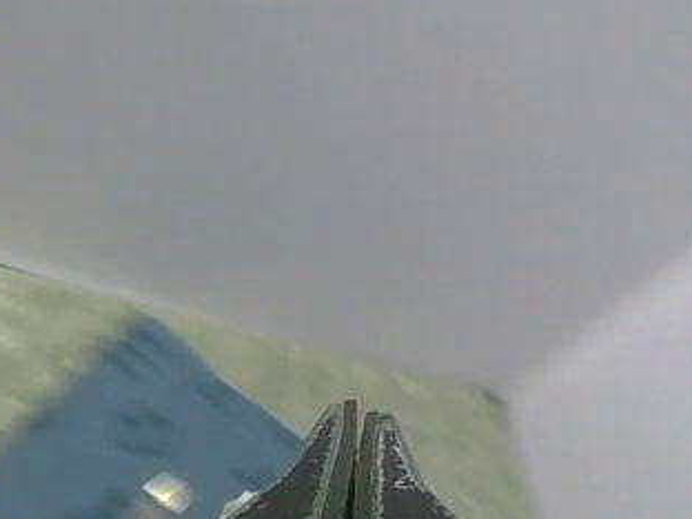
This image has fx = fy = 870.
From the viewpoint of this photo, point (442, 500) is 101.9 centimeters away.
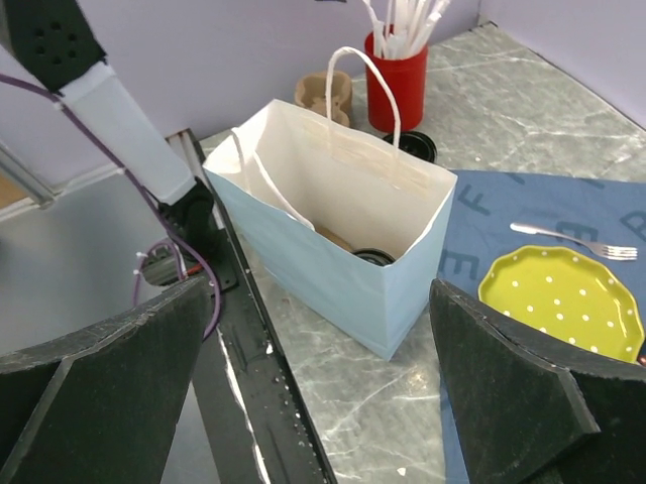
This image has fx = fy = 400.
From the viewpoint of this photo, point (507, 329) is 9.4 centimeters away.
